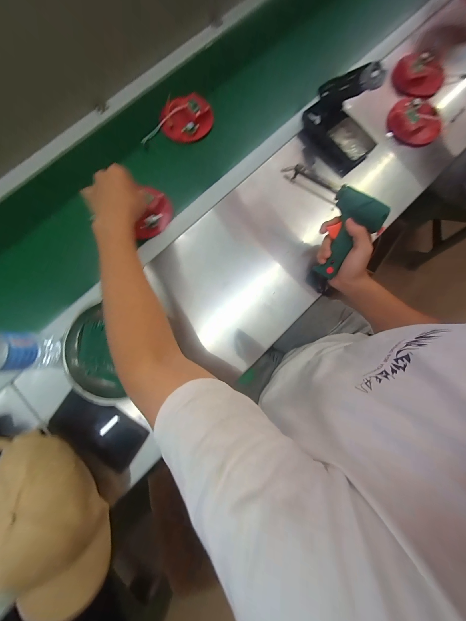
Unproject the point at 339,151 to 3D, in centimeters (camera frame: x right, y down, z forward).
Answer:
(23.3, -35.1, 45.8)

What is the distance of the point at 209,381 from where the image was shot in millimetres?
210

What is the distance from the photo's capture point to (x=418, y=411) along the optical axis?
17.1 centimetres

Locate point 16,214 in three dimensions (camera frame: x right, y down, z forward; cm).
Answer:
(-54.5, -24.2, 52.4)

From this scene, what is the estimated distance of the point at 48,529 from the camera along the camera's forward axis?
0.924ft

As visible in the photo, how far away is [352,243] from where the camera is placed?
35.5cm

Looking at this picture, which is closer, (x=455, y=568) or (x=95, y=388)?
(x=455, y=568)

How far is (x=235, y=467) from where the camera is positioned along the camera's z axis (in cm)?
13.7

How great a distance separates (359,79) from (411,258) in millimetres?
966

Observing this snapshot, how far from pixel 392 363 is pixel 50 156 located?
2.647 feet

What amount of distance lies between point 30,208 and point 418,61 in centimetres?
99.9

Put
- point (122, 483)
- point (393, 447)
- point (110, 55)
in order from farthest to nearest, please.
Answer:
point (110, 55)
point (122, 483)
point (393, 447)

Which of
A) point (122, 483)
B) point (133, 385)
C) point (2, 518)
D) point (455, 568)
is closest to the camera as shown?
point (455, 568)

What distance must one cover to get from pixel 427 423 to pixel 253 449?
13.4cm

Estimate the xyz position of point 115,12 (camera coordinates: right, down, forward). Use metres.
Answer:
(-0.213, -0.543, 0.379)

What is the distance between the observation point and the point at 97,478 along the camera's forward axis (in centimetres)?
37.2

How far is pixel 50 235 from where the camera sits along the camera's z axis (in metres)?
0.594

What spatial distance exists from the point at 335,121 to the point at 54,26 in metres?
0.591

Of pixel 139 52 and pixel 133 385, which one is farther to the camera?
pixel 139 52

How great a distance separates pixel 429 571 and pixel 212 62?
2.895ft

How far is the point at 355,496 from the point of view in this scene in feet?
0.367

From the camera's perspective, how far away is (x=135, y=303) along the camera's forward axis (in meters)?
0.306

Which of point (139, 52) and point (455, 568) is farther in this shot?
point (139, 52)
